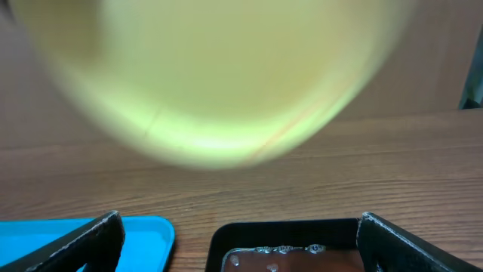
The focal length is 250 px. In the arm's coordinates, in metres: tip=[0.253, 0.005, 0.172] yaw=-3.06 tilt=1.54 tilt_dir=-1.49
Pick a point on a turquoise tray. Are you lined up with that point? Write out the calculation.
Turquoise tray: at (144, 234)
Spot straight below the gripper: below the picture
Offset right in the picture ≈ -0.154 m
Offset up in the picture ≈ 0.173 m
Picture right, in the arm's axes = (cos(yaw), sin(yaw)) = (cos(-3.06), sin(-3.06)) = (-0.997, -0.082)
Picture up, in the arm's axes = (-sin(yaw), cos(yaw)) = (0.082, -0.997)
Move = offset right * picture right + offset up * picture up = -0.154 * (-0.997, -0.082) + 0.173 * (0.082, -0.997) = (0.168, -0.160) m
New position = tip + move = (0.253, 0.005) + (0.168, -0.160) = (0.421, -0.155) m
Length of the move = sqrt(0.168^2 + (-0.160)^2) = 0.232 m
Lined up (within 0.02 m)? 0.232 >= 0.02, so no
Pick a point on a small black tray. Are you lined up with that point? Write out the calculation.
Small black tray: at (287, 242)
Spot straight below the gripper: below the picture
Offset right in the picture ≈ 0.037 m
Offset up in the picture ≈ 0.128 m
Picture right, in the arm's axes = (cos(yaw), sin(yaw)) = (cos(-3.06), sin(-3.06)) = (-0.997, -0.082)
Picture up, in the arm's axes = (-sin(yaw), cos(yaw)) = (0.082, -0.997)
Move = offset right * picture right + offset up * picture up = 0.037 * (-0.997, -0.082) + 0.128 * (0.082, -0.997) = (-0.026, -0.131) m
New position = tip + move = (0.253, 0.005) + (-0.026, -0.131) = (0.227, -0.126) m
Length of the move = sqrt((-0.026)^2 + (-0.131)^2) = 0.134 m
Lined up (within 0.02 m)? 0.134 >= 0.02, so no
